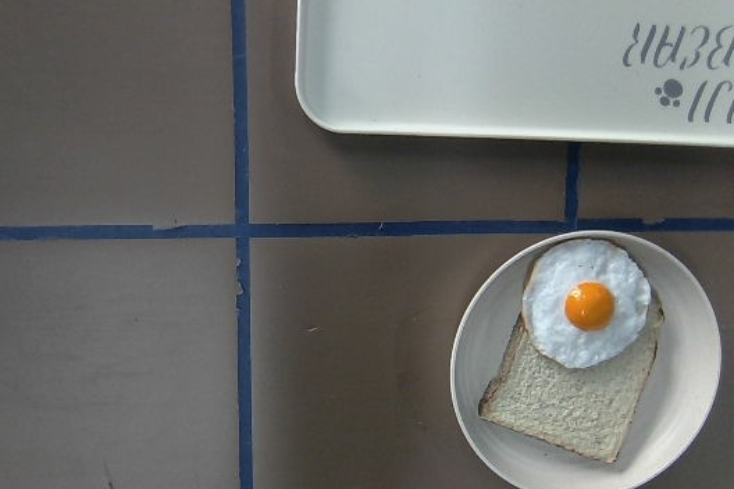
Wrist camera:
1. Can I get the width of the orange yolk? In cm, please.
3.3
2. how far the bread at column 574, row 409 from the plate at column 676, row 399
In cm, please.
7.9
